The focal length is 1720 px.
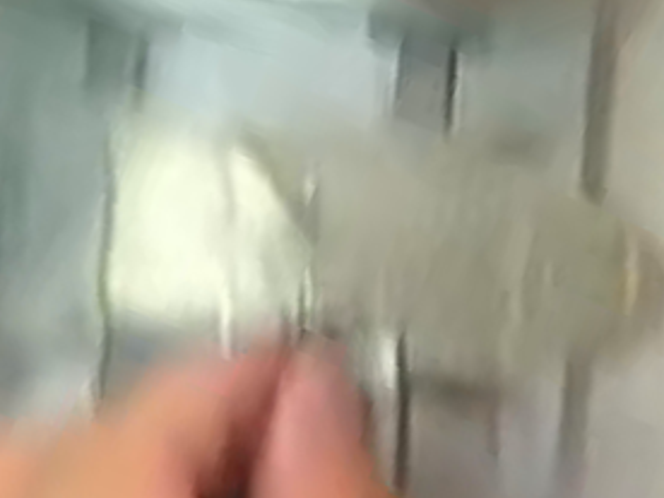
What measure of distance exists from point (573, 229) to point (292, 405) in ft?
0.462

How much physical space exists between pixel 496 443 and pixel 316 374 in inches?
4.97

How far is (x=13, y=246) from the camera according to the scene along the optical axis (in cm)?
37.9

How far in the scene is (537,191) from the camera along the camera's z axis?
38.7 centimetres

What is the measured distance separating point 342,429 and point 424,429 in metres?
0.118

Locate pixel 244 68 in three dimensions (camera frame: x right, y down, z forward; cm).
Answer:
(-1.9, -4.0, 38.7)

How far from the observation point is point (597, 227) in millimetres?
387

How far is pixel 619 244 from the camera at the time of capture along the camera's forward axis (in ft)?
1.271

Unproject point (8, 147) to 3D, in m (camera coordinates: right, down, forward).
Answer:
(-0.068, -0.022, 0.379)

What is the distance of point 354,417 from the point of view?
26.7 centimetres

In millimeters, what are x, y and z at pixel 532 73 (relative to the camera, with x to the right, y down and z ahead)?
(47, -41, 399)

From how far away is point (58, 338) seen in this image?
382 mm

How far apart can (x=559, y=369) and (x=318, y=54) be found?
89 mm

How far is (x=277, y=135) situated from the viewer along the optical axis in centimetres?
38.8

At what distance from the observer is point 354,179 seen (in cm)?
38.9

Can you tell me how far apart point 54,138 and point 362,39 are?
0.070m

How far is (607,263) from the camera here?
1.271ft

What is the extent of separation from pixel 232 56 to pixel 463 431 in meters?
0.098
